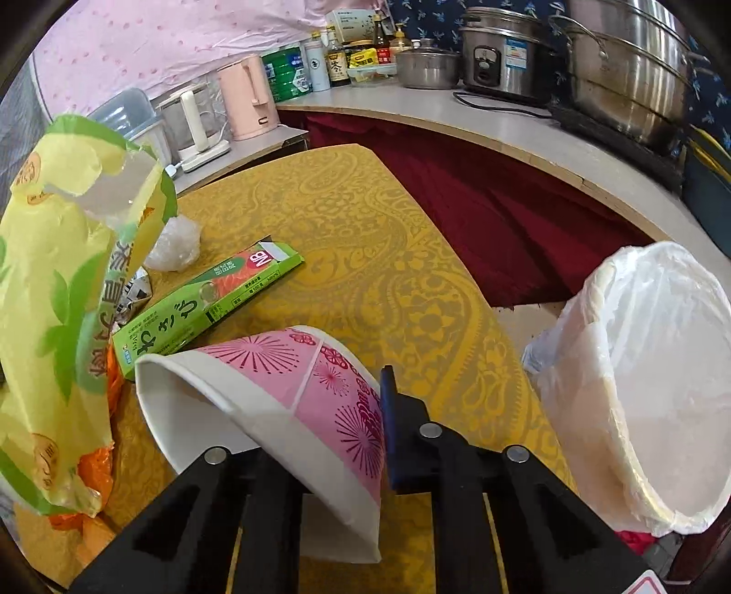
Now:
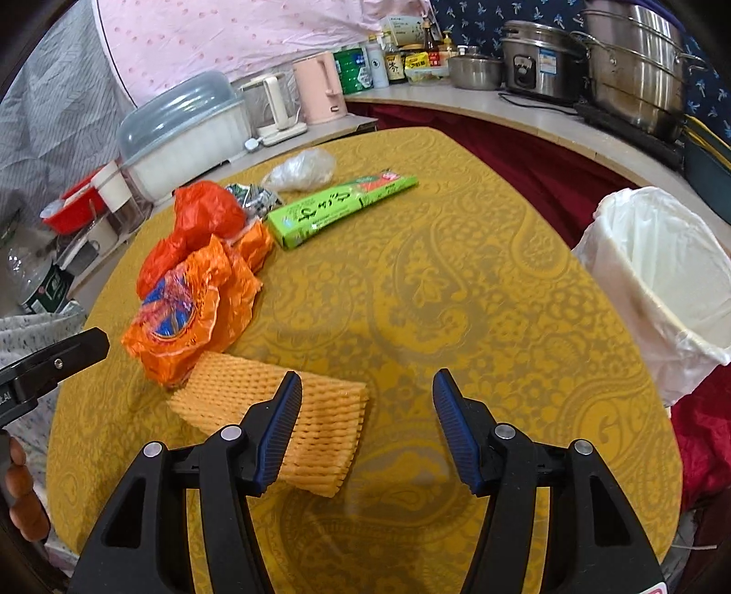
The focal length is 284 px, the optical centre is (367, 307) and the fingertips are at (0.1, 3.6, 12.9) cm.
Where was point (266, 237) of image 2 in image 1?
[114, 369]
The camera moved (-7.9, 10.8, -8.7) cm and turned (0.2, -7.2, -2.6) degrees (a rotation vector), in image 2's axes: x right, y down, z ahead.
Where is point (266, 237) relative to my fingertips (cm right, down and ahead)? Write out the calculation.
Match in image 1: (114, 369)
Lens distortion: too large to triangulate
Depth ≈ 25.9 cm
Right of the camera ≈ -9.9 cm
Down from the camera ≈ -6.8 cm
From the fingertips = (right, down, depth) − fingertips = (-9.9, -6.8, 25.9) − (0.1, 3.6, 12.9) = (-10.0, -10.4, 13.0) cm
Between the fingers? no
